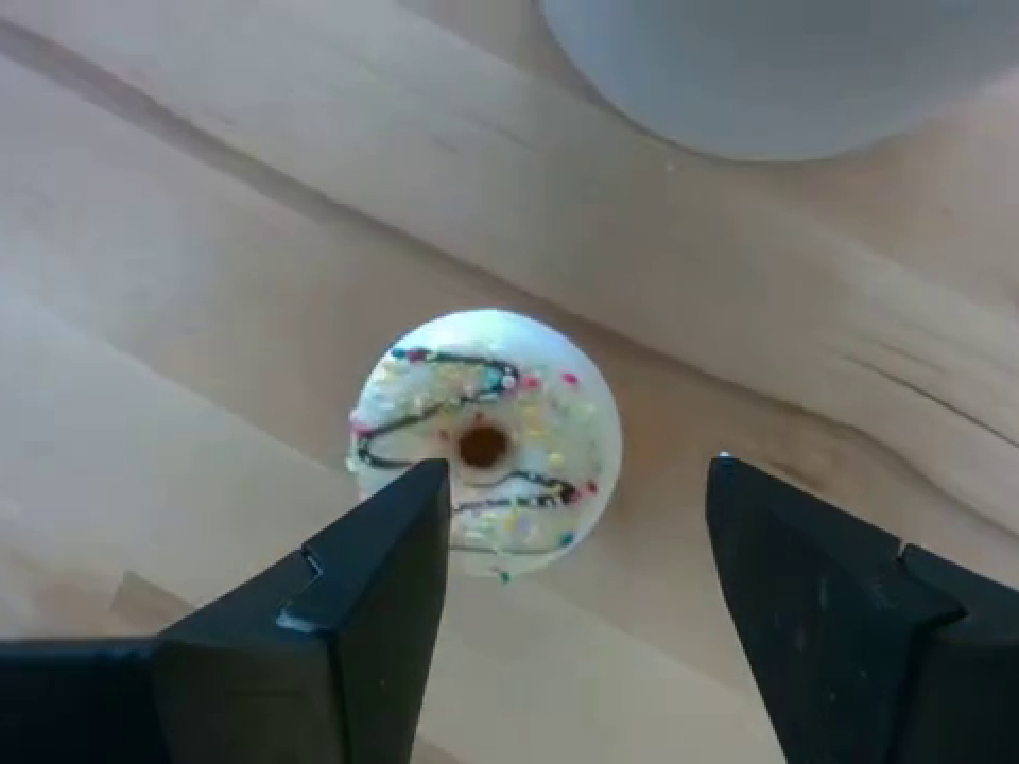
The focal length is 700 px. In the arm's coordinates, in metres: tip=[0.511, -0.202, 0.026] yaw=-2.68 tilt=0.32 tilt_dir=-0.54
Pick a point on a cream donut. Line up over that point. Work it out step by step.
Cream donut: at (485, 393)
Going straight down, the gripper lands at: (600, 486)
Offset right in the picture ≈ -0.020 m
Offset up in the picture ≈ 0.016 m
Picture right, in the arm's axes = (cos(yaw), sin(yaw)) = (cos(-2.68), sin(-2.68)) = (-0.895, -0.445)
Picture up, in the arm's axes = (-sin(yaw), cos(yaw)) = (0.445, -0.895)
Move = offset right × picture right + offset up × picture up = -0.020 × (-0.895, -0.445) + 0.016 × (0.445, -0.895) = (0.025, -0.005) m
Target = tip + move = (0.511, -0.202) + (0.025, -0.005) = (0.536, -0.207) m
Distance to move = √(0.025² + (-0.005)²) = 0.025 m
Lined up before the move (within 0.02 m)? 0.025 ≥ 0.02, so no
